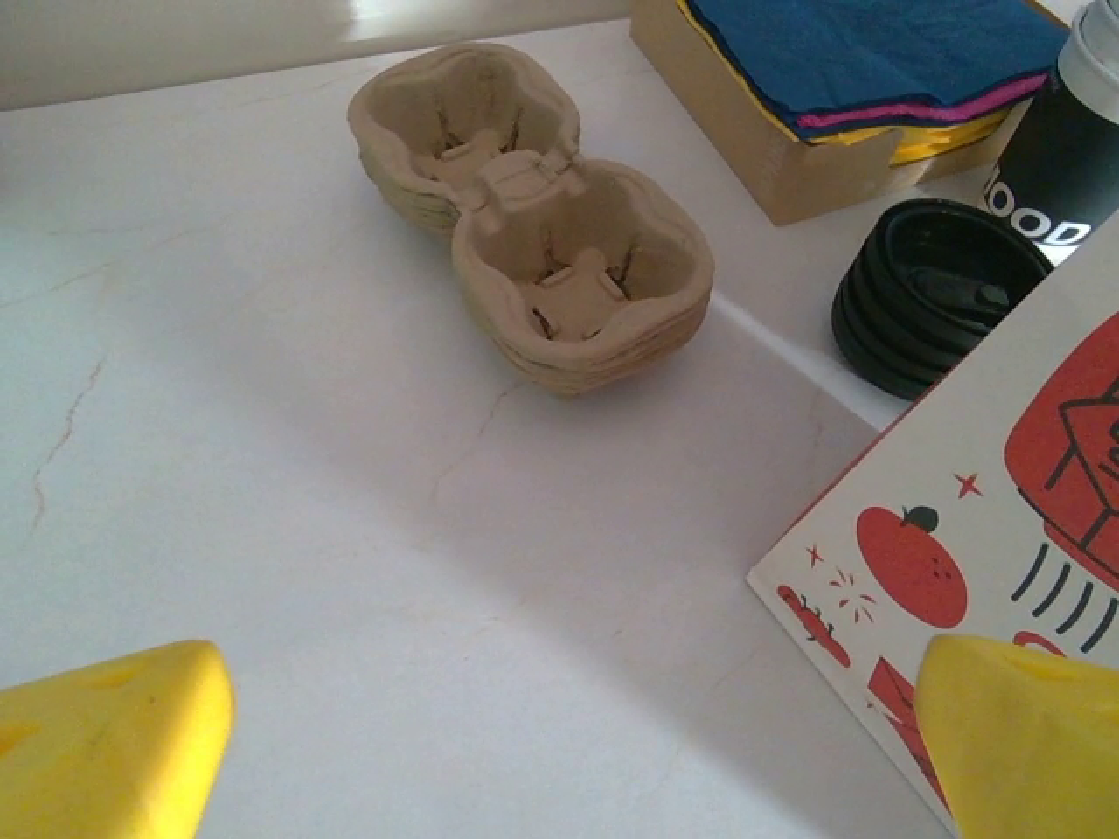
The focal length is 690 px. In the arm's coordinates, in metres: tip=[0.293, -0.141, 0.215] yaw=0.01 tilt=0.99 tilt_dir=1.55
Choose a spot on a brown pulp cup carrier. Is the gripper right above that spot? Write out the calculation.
Brown pulp cup carrier: pixel (584, 270)
Spot straight below the gripper: (550, 775)
Error right in the image ≈ 0.017 m
Error up in the image ≈ 0.227 m
Image right, in the arm's axes = (cos(yaw), sin(yaw)) = (cos(0.01), sin(0.01)) = (1.000, 0.010)
Image up, in the arm's axes = (-sin(yaw), cos(yaw)) = (-0.010, 1.000)
Move = error right × image right + error up × image up = 0.017 × (1.000, 0.010) + 0.227 × (-0.010, 1.000) = (0.015, 0.227) m
New position = tip + move = (0.293, -0.141) + (0.015, 0.227) = (0.308, 0.086) m
Distance to move = √(0.015² + 0.227²) = 0.227 m
Lined up (within 0.02 m)? 0.227 ≥ 0.02, so no
